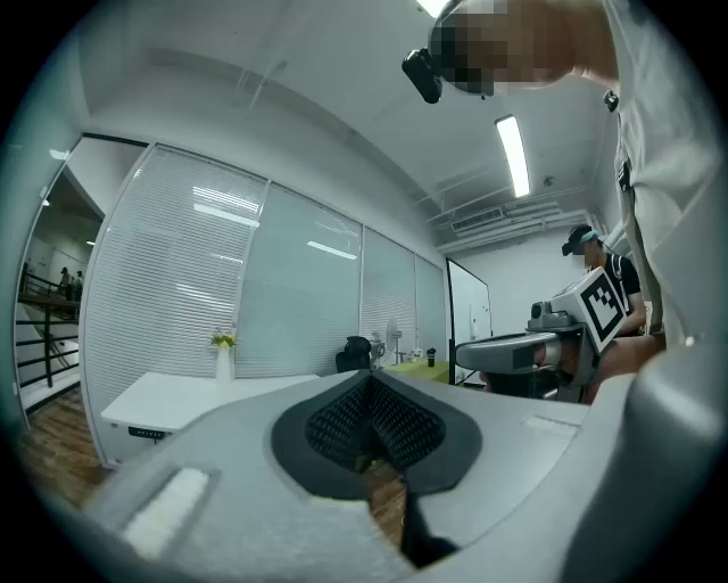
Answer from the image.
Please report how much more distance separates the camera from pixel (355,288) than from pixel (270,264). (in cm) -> around 53 centimeters
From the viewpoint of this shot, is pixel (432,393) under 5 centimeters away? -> nope
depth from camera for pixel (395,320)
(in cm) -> around 209 centimeters
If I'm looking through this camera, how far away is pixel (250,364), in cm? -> around 101 centimeters
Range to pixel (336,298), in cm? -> around 158 centimeters
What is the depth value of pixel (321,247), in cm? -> around 154 centimeters
